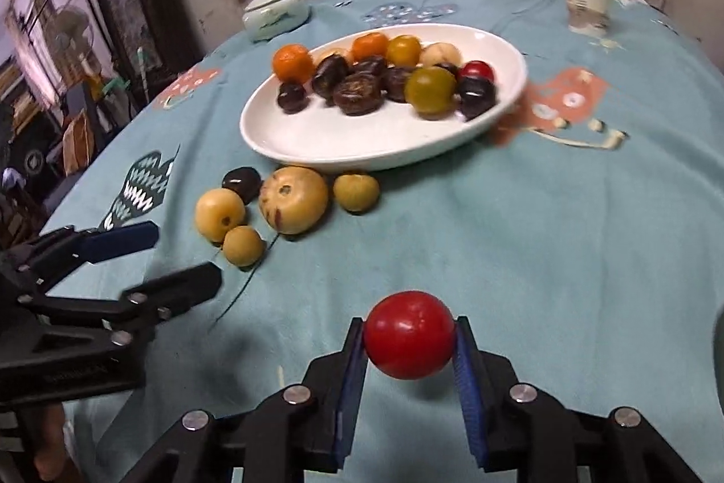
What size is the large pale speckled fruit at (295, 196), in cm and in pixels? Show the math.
Real size ≈ 4.5 cm
Opposite edges: (273, 228), (314, 170)
Apparent size = √((314 - 273)² + (228 - 170)²) = 71 px
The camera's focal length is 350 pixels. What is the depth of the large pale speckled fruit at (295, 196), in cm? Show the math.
Depth = focal length × real size / apparent size = 350 × 4.5 / 71 = 22.2 cm
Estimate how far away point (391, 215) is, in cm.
21.6
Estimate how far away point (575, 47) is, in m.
0.33
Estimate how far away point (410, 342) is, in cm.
10.2
